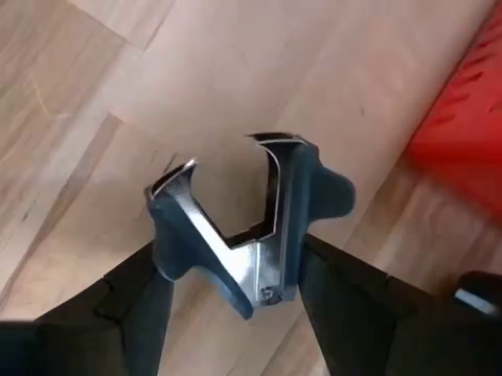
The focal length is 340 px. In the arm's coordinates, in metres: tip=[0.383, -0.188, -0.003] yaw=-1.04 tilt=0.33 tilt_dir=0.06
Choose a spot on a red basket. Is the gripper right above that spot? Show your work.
Red basket: pixel (471, 147)
Spot straight below the gripper: (239, 245)
Error right in the picture ≈ 0.050 m
Error up in the picture ≈ 0.031 m
Picture right, in the arm's axes = (cos(yaw), sin(yaw)) = (cos(-1.04), sin(-1.04)) = (0.506, -0.862)
Picture up, in the arm's axes = (-sin(yaw), cos(yaw)) = (0.862, 0.506)
Move = error right · picture right + error up · picture up = 0.050 · (0.506, -0.862) + 0.031 · (0.862, 0.506) = (0.052, -0.027) m
Goal = tip + move = (0.383, -0.188) + (0.052, -0.027) = (0.435, -0.215) m
Length of the move = √(0.052² + (-0.027)²) = 0.059 m
Lined up (within 0.02 m)? 0.059 ≥ 0.02, so no
